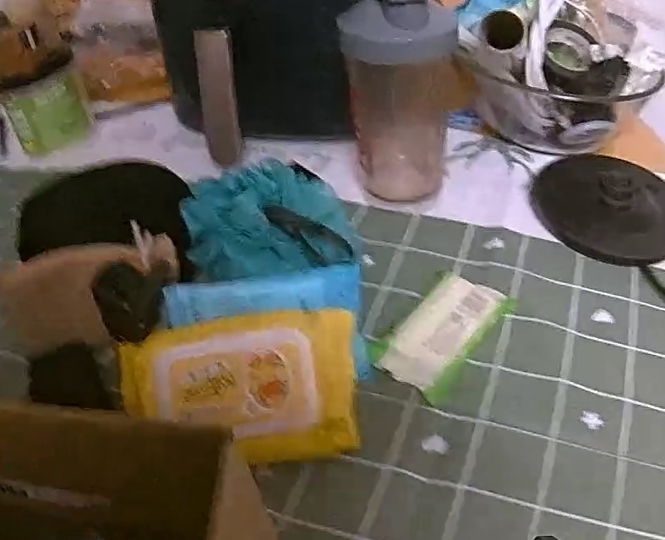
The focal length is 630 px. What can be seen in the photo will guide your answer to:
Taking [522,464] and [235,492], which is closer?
[235,492]

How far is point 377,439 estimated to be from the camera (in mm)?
369

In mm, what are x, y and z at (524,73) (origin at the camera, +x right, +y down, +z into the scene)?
(157, -168, 496)

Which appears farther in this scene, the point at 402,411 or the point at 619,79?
the point at 619,79

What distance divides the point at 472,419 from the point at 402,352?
62mm

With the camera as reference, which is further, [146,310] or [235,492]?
[146,310]

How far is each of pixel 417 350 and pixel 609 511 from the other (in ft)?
0.510

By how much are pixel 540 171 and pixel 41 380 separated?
440 millimetres

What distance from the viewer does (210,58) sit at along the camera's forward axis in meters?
0.505

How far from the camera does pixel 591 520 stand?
0.317m

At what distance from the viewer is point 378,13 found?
0.419 m

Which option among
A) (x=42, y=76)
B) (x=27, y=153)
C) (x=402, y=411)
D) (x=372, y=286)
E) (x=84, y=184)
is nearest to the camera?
(x=402, y=411)

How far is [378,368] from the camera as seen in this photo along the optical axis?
40.8 centimetres

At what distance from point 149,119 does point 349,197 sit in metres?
0.288

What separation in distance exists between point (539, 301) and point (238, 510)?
1.027ft

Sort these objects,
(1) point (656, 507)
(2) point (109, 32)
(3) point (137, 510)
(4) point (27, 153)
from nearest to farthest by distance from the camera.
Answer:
(3) point (137, 510)
(1) point (656, 507)
(4) point (27, 153)
(2) point (109, 32)

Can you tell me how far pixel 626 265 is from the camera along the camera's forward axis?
1.524ft

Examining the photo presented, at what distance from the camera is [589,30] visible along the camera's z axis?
52.2 centimetres

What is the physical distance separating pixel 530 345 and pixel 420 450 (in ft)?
0.371

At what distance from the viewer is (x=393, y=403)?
0.388 meters

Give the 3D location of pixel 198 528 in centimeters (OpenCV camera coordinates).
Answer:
(-5.5, 10.4, 23.9)

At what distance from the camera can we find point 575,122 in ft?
1.727

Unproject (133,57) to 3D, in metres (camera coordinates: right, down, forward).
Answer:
(-0.255, -0.287, 0.773)
